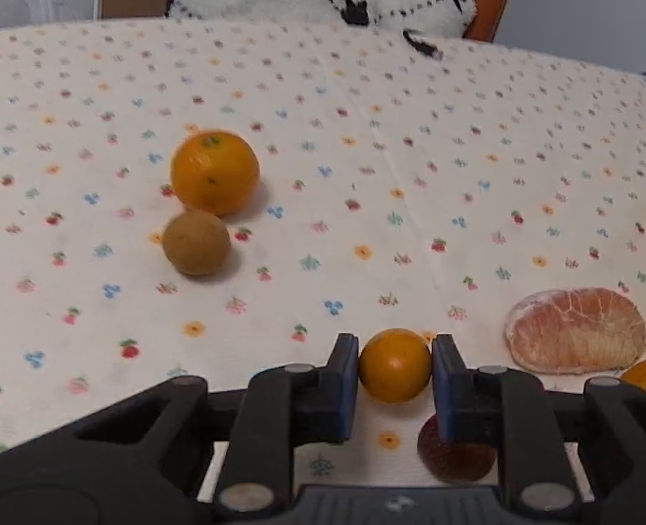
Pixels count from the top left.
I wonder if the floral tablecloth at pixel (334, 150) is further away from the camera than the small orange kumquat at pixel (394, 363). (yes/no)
yes

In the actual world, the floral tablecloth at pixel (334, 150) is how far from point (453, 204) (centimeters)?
6.7 centimeters

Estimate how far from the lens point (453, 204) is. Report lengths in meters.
0.243 meters

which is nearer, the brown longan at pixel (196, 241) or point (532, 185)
the brown longan at pixel (196, 241)

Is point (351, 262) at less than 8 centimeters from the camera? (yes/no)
no

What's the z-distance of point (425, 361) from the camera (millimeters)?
140 millimeters

